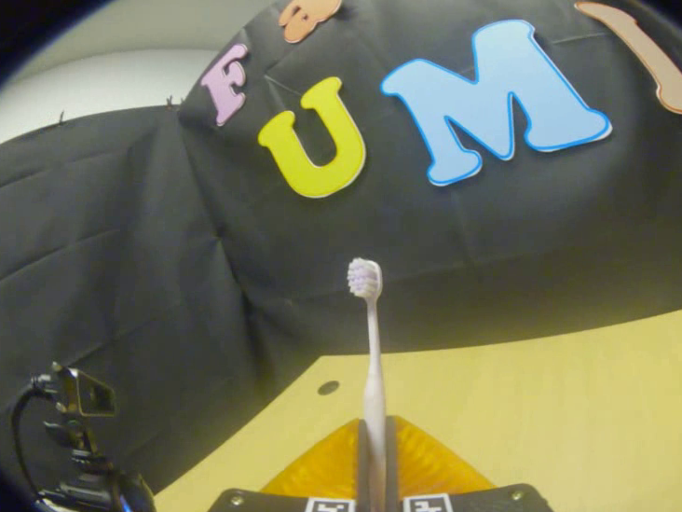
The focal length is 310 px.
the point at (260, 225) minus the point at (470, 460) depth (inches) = 25.2
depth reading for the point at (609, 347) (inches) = 12.6
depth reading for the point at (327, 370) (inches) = 28.4
